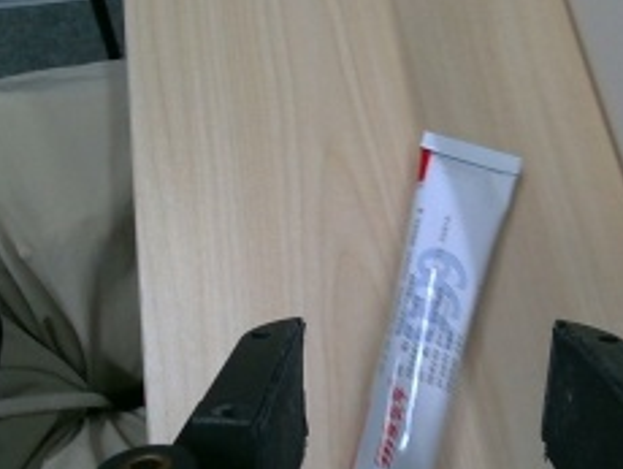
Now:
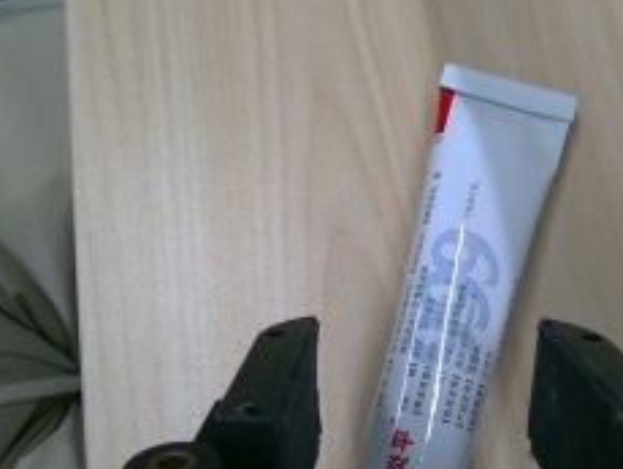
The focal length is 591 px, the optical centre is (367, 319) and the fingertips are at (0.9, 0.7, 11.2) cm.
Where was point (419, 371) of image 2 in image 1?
[409, 347]
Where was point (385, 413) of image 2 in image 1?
[386, 376]
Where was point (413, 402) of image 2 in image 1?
[406, 368]
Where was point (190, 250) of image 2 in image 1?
[230, 267]
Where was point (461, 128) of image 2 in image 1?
[437, 177]
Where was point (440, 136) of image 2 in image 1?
[421, 183]
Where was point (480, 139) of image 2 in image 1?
[451, 185]
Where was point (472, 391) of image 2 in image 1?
[448, 362]
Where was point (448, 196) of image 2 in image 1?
[428, 225]
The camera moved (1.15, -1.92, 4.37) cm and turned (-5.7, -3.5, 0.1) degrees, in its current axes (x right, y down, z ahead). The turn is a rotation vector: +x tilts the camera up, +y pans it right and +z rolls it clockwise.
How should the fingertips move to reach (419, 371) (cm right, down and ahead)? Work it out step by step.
In image 1: (409, 347)
Lens distortion: small
Corrected for the turn = (409, 347) rotated by (5.7, 3.5, -0.1) degrees = (446, 288)
Disparity in y = 288 − 371 = -83 px
Pixels from centre = 288 − 319 = -31 px
Depth = (focal length × move down − pixels from centre × move ahead) / disparity = (591 × (-1.92) − (-31) × 4.37) / (-83) = (-1134.72 − (-135.47)) / (-83) = -999.25 / (-83) = 12.0 cm
Right of the camera = (x − centre x) × depth / focal length = (419 − 367) × 12.0 / 591 = 1.1 cm
Down from the camera = (y − centre y) × depth / focal length = (371 − 319) × 12.0 / 591 = 1.1 cm
From the fingertips = (right, down, depth) − fingertips = (1.1, 1.1, 12.0) − (0.9, 0.7, 11.2) = (0.2, 0.4, 0.8) cm
If I closed now, would that point be between the fingertips? maybe
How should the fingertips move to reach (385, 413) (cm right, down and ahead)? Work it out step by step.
In image 1: (386, 376)
Lens distortion: small
Corrected for the turn = (386, 376) rotated by (5.7, 3.5, -0.1) degrees = (422, 317)
Disparity in y = 317 − 413 = -96 px
Pixels from centre = 317 − 319 = -2 px
Depth = (focal length × move down − pixels from centre × move ahead) / disparity = (591 × (-1.92) − (-2) × 4.37) / (-96) = (-1134.72 − (-8.74)) / (-96) = -1125.98 / (-96) = 11.7 cm
Right of the camera = (x − centre x) × depth / focal length = (385 − 367) × 11.7 / 591 = 0.4 cm
Down from the camera = (y − centre y) × depth / focal length = (413 − 319) × 11.7 / 591 = 1.9 cm
From the fingertips = (right, down, depth) − fingertips = (0.4, 1.9, 11.7) − (0.9, 0.7, 11.2) = (-0.5, 1.2, 0.5) cm
If I closed now, would that point be between the fingertips? maybe
